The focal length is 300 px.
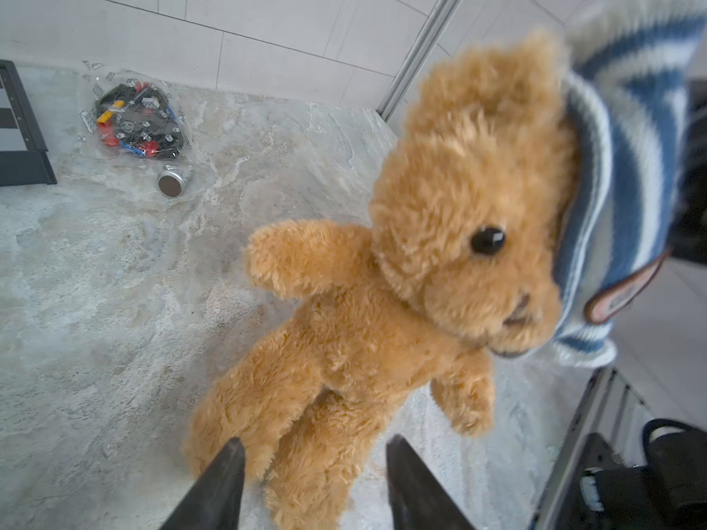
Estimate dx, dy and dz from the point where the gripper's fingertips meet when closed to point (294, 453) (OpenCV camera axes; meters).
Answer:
(-0.024, 0.054, 0.085)

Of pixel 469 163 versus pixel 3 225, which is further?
pixel 3 225

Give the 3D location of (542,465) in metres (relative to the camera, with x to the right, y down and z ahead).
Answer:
(0.237, 0.238, 0.397)

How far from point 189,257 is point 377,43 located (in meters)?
0.63

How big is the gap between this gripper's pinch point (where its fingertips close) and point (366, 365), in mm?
65

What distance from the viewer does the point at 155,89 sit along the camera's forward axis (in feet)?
1.19

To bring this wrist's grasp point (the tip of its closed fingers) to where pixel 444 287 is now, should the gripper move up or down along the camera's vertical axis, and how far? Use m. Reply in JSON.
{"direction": "up", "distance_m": 0.046}

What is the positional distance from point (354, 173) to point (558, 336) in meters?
0.47

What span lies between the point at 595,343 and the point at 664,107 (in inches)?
4.02

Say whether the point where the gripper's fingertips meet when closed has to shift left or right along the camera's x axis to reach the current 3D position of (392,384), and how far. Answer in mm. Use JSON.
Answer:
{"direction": "right", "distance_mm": 33}

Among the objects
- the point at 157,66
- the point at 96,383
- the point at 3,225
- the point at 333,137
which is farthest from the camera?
the point at 333,137

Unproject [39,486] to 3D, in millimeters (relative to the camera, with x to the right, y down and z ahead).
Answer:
(-197, 130, 154)

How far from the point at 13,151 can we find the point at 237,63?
0.39m

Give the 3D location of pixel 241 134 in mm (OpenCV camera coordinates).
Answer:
(-180, -193, 461)

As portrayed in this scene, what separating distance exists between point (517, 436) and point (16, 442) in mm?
503

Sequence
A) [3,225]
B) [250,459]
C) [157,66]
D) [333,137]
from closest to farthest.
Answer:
[250,459] → [3,225] → [157,66] → [333,137]

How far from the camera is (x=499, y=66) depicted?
12.5 centimetres

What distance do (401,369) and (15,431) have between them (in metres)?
0.25

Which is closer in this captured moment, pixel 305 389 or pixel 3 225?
pixel 305 389

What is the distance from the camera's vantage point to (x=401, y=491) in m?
0.07

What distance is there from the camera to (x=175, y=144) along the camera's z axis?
344 mm

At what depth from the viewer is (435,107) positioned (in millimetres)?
133

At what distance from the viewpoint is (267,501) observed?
0.19 m

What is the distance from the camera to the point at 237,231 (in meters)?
0.35

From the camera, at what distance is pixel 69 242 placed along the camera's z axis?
0.24 m

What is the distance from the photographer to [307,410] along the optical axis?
0.576ft

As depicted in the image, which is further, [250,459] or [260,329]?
[260,329]
